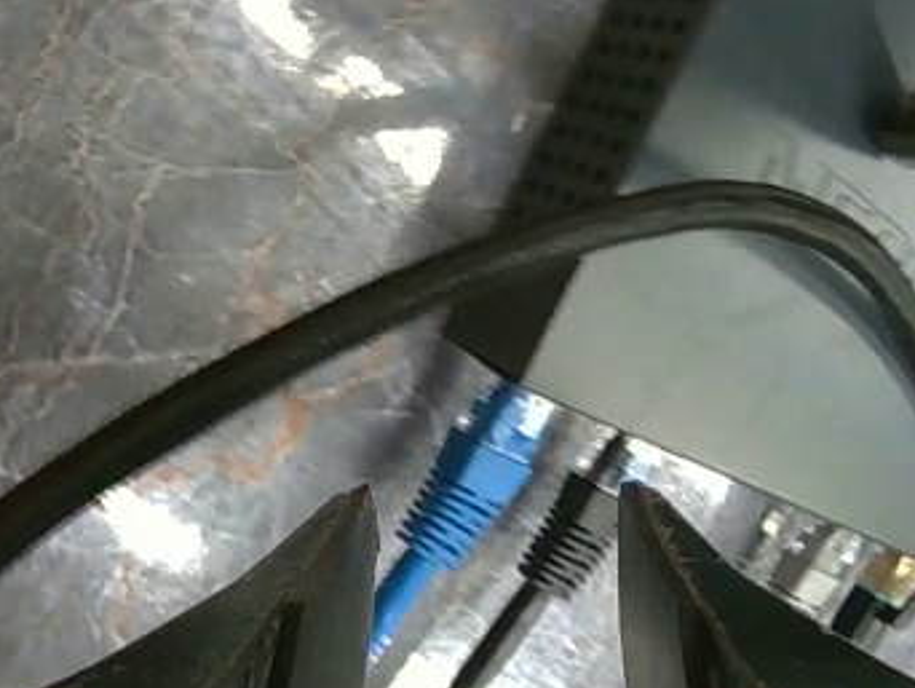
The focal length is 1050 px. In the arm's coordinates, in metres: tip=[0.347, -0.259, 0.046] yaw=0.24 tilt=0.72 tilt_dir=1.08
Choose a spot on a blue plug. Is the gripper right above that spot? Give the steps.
Blue plug: at (461, 499)
Spot straight below the gripper: (388, 426)
Gap right in the picture ≈ 0.005 m
Gap up in the picture ≈ -0.008 m
Picture right, in the arm's axes = (cos(yaw), sin(yaw)) = (cos(0.24), sin(0.24)) = (0.971, 0.238)
Picture up, in the arm's axes = (-sin(yaw), cos(yaw)) = (-0.238, 0.971)
Move = gap right × picture right + gap up × picture up = 0.005 × (0.971, 0.238) + (-0.008) × (-0.238, 0.971) = (0.007, -0.007) m
Target = tip + move = (0.347, -0.259) + (0.007, -0.007) = (0.354, -0.266) m
Length of the move = √(0.007² + (-0.007)²) = 0.010 m
Lined up (within 0.02 m)? 0.010 < 0.02, so yes
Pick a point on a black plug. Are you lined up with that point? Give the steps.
Black plug: at (571, 526)
Spot straight below the gripper: (388, 426)
Gap right in the picture ≈ 0.028 m
Gap up in the picture ≈ -0.020 m
Picture right, in the arm's axes = (cos(yaw), sin(yaw)) = (cos(0.24), sin(0.24)) = (0.971, 0.238)
Picture up, in the arm's axes = (-sin(yaw), cos(yaw)) = (-0.238, 0.971)
Move = gap right × picture right + gap up × picture up = 0.028 × (0.971, 0.238) + (-0.020) × (-0.238, 0.971) = (0.032, -0.013) m
Target = tip + move = (0.347, -0.259) + (0.032, -0.013) = (0.379, -0.272) m
Length of the move = √(0.032² + (-0.013)²) = 0.035 m
Lined up (within 0.02 m)? 0.035 ≥ 0.02, so no
